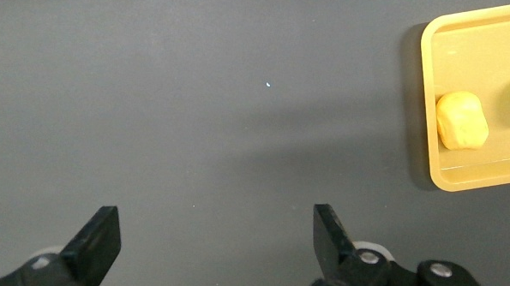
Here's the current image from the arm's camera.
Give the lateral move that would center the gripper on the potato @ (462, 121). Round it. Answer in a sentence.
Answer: The lateral move that lines the hand up with the potato @ (462, 121) is 33 centimeters to the right.
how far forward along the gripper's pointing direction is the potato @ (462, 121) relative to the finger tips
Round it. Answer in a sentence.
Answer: Only counting the approach direction, the potato @ (462, 121) is forward of the fingertip plane by 30 centimeters.
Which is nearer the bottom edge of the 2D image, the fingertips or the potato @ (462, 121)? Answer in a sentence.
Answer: The fingertips are closer to the bottom edge than the potato @ (462, 121).
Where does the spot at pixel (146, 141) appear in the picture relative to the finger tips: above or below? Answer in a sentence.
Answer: The spot at pixel (146, 141) appears above the finger tips in the picture.
